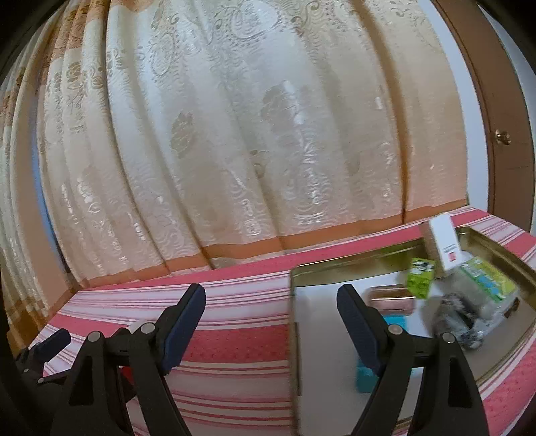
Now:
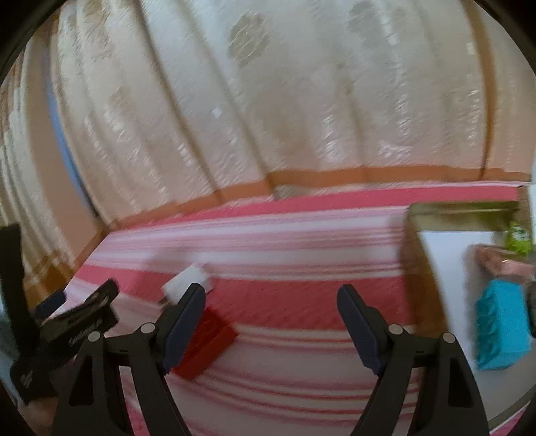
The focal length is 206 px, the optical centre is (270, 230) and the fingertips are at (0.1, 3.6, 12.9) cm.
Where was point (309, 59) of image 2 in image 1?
[226, 153]
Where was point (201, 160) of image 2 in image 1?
[151, 237]
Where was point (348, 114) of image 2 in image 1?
[259, 195]
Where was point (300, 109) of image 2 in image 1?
[222, 195]
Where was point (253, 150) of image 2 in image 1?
[190, 228]
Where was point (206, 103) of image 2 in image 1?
[152, 191]
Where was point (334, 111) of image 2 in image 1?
[247, 194]
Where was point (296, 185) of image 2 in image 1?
[226, 256]
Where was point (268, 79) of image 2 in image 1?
[198, 170]
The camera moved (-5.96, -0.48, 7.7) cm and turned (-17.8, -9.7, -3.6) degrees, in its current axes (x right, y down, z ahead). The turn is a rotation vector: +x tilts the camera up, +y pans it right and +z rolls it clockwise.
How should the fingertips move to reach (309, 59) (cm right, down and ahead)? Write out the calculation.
Same point in image 1: (226, 153)
Lens distortion: too large to triangulate
Depth by eye ≈ 18.6 cm
Right of the camera ≈ 4.8 cm
Down from the camera ≈ -21.2 cm
From the fingertips = (right, down, depth) - fingertips = (4.8, -21.2, 18.6) - (0.1, 3.6, 12.9) = (4.7, -24.8, 5.7) cm
Between the fingers? no
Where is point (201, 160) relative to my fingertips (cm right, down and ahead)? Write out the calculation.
Same point in image 1: (151, 237)
Lens distortion: too large to triangulate
Depth by eye ≈ 30.2 cm
Right of the camera ≈ -11.1 cm
Down from the camera ≈ -11.2 cm
From the fingertips = (right, down, depth) - fingertips = (-11.1, -11.2, 30.2) - (0.1, 3.6, 12.9) = (-11.2, -14.8, 17.3) cm
Between the fingers? no
